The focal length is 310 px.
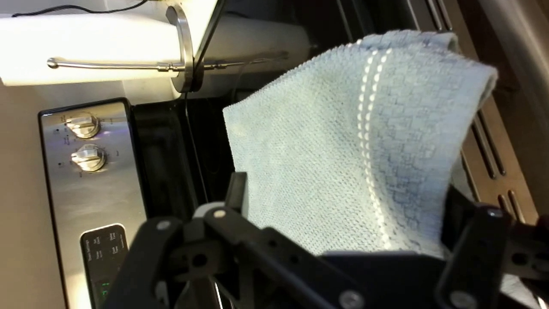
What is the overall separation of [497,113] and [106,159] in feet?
2.044

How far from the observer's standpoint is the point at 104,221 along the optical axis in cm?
58.9

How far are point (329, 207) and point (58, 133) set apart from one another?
57.8cm

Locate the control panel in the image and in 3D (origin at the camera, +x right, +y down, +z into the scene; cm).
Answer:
(107, 188), at (-32.3, 6.4, 60.1)

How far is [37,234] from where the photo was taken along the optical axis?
613 millimetres

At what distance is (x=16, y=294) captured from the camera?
581 mm

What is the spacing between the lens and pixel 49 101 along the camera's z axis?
0.683 meters

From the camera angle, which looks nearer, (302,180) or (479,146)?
(479,146)

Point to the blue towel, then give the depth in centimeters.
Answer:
[309,158], 28.2 centimeters

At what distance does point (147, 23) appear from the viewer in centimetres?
58.3

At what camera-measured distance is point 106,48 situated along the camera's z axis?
53.8 centimetres

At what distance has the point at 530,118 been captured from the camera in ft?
0.786

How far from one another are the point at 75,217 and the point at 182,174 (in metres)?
0.213

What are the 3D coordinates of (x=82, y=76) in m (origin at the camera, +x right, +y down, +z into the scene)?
(-0.332, -0.135, 0.541)

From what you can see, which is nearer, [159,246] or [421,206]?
[159,246]

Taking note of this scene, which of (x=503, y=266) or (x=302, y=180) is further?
(x=302, y=180)

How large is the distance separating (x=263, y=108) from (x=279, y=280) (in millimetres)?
268

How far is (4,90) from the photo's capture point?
659 millimetres

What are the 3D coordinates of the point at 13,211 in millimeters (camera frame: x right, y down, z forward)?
(-508, 109, 609)
